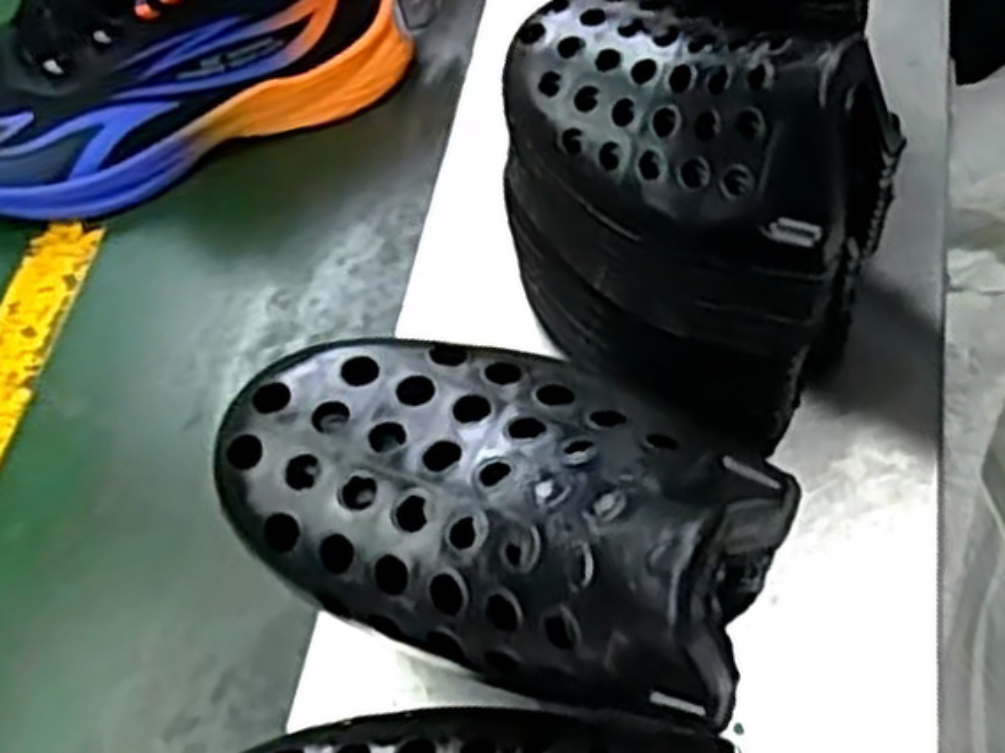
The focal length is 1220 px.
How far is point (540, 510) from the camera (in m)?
0.274
